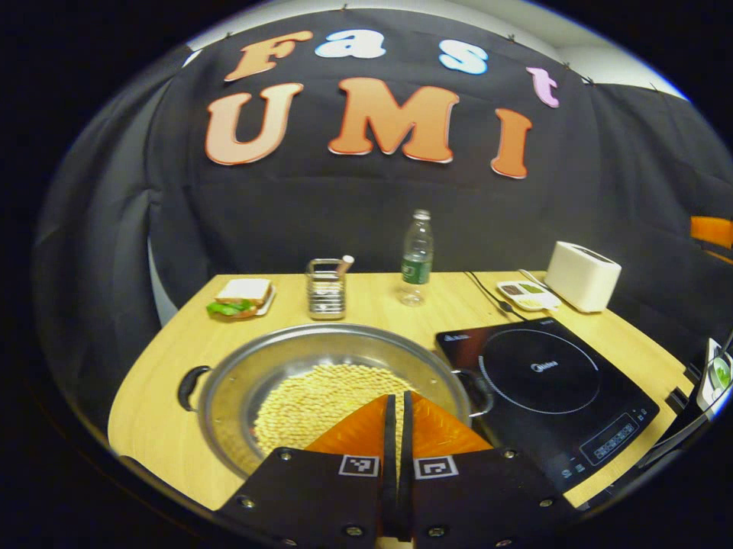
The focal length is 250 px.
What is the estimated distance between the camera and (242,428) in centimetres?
18.9

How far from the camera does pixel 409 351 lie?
11.57 inches

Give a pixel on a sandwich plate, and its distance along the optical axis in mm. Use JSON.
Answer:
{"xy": [240, 296], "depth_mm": 458}

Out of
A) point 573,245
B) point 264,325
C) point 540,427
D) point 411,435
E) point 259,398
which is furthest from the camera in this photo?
point 573,245

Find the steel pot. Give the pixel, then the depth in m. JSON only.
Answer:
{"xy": [243, 377], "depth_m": 0.248}

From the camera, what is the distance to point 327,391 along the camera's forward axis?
270mm

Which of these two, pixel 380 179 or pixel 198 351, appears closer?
pixel 198 351

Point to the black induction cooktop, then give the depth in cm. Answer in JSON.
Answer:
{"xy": [556, 381], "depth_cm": 22.2}

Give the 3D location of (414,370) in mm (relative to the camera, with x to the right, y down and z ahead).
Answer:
(58, 137, 281)

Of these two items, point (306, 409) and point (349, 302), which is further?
point (349, 302)

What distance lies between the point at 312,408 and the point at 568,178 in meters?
0.979

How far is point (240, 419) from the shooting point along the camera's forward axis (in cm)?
20.0

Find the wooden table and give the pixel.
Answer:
(159, 396)

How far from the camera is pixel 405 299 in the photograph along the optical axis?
1.762 feet

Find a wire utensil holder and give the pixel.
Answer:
[326,288]

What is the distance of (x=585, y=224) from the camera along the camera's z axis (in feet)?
2.009

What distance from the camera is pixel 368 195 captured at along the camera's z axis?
0.696 metres

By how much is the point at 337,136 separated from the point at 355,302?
526mm

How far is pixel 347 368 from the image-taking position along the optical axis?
1.008ft

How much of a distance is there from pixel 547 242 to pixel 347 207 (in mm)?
704

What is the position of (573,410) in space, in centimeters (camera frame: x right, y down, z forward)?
(24.5, 19.1, 16.7)

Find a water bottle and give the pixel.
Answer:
[417,258]

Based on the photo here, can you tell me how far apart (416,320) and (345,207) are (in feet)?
1.446
